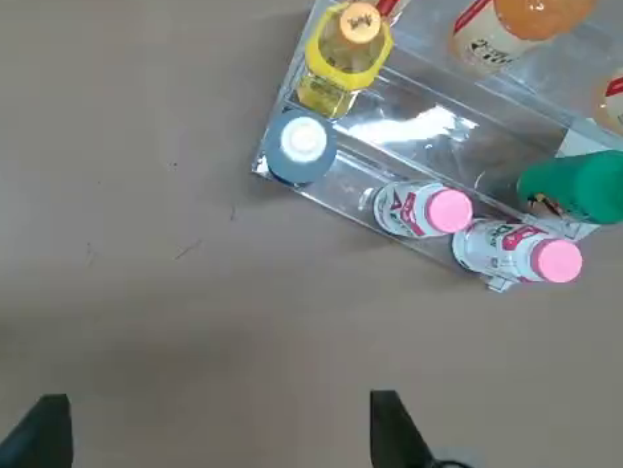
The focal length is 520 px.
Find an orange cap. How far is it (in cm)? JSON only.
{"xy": [359, 17], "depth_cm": 34.7}
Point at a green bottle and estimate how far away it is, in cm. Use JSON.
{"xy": [603, 187], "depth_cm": 42.3}
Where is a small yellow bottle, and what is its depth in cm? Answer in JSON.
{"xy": [347, 48], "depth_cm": 36.2}
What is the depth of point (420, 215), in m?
0.481
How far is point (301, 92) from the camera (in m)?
0.534
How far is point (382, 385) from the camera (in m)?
0.668
